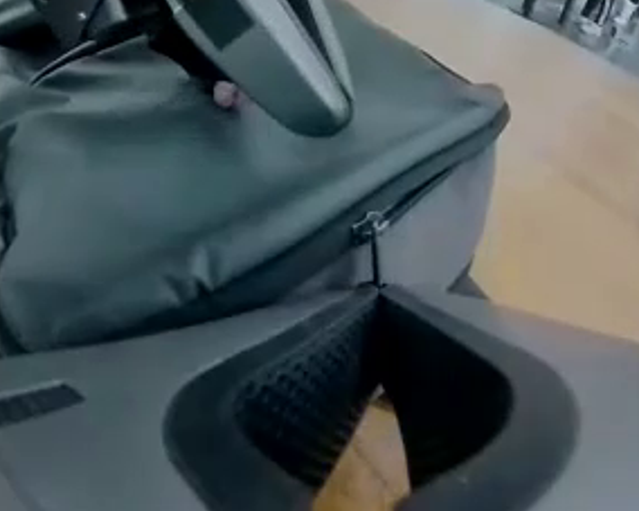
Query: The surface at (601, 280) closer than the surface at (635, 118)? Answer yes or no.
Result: Yes.
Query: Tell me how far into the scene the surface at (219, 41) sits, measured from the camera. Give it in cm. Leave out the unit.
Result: 10.7
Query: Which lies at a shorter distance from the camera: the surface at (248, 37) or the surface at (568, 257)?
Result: surface at (248, 37)
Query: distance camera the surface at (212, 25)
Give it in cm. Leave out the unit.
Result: 10.3
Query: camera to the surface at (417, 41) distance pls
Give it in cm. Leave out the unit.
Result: 39.7
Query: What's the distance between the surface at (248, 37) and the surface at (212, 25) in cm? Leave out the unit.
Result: 1.5
